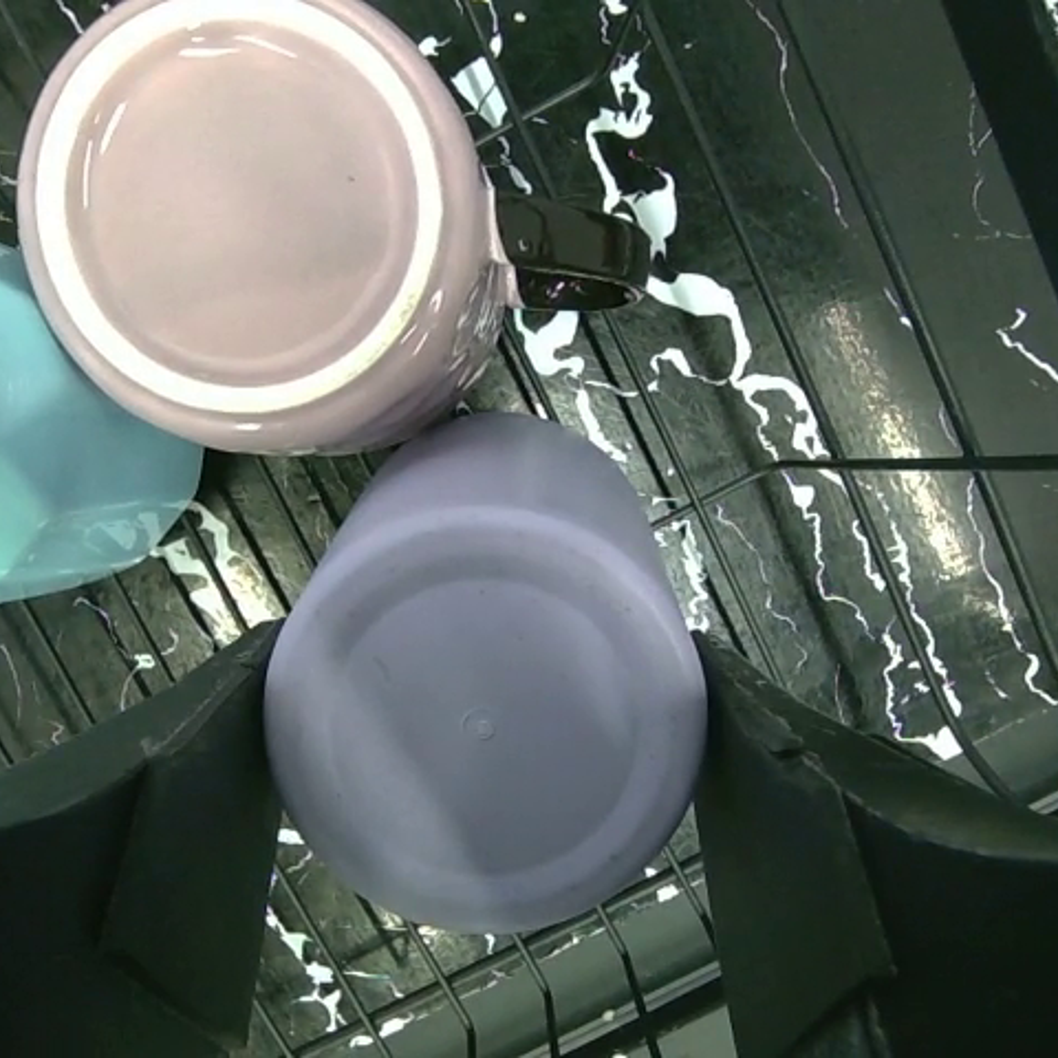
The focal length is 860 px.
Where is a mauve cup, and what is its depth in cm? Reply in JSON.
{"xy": [276, 254], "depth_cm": 14.9}
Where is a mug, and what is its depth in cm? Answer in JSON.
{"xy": [488, 684], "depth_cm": 11.4}
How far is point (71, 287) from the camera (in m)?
0.15
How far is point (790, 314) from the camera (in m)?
0.26
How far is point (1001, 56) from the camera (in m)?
0.11
